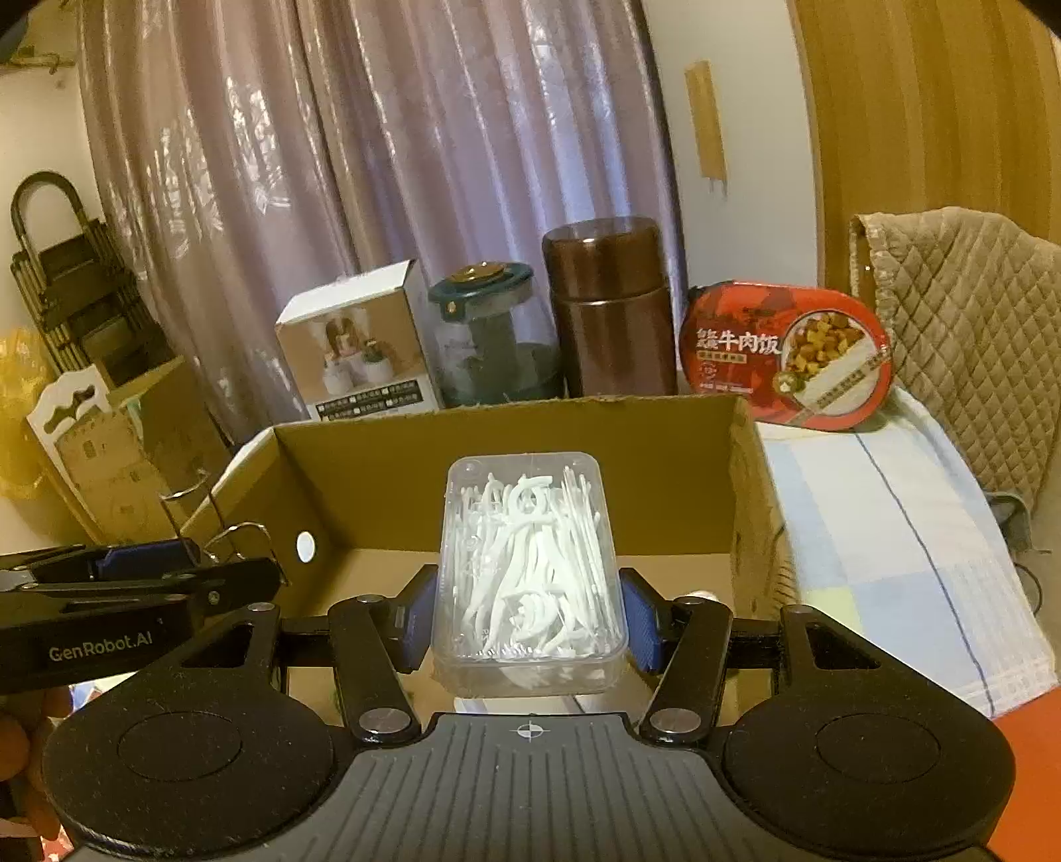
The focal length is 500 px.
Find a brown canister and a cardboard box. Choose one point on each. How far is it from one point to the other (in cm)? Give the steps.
Brown canister: pixel (609, 292), depth ≈ 40.4 cm
Cardboard box: pixel (348, 339), depth ≈ 42.3 cm
Offset in the image plane ≈ 23.6 cm
Depth offset = 42.3 − 40.4 = 1.9 cm
Total distance = √(offset in the image plane² + depth offset²) = √(23.6² + 1.9²) = 23.7 cm
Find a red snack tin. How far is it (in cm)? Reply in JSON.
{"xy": [808, 354], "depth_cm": 38.9}
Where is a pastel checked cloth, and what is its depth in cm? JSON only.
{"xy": [893, 531], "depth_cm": 29.8}
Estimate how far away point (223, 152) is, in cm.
107.8
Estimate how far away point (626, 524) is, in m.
0.326
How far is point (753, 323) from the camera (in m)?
0.408
